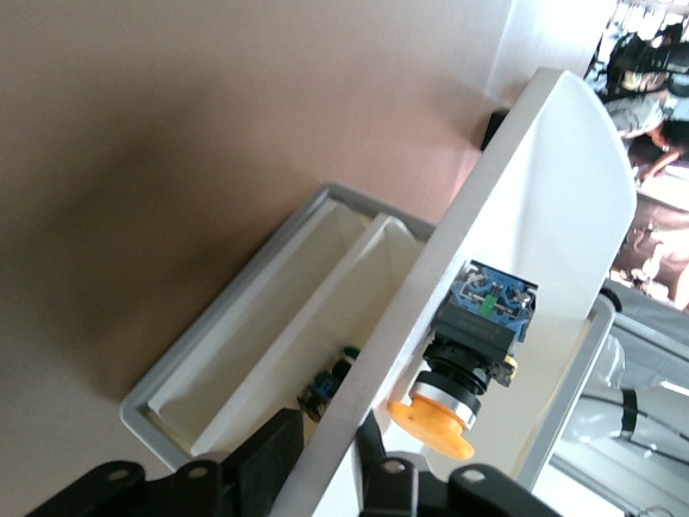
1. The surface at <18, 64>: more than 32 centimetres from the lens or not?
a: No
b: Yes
a
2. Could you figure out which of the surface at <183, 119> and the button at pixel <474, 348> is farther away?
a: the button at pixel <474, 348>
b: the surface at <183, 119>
b
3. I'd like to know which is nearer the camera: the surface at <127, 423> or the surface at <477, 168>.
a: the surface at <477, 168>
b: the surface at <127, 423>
a
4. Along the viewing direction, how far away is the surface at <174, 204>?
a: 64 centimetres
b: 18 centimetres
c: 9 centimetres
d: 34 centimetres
d
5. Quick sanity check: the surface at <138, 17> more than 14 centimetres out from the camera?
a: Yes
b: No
a
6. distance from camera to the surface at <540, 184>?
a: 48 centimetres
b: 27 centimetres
b
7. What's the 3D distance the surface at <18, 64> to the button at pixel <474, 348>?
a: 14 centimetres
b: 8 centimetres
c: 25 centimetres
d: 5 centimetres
c
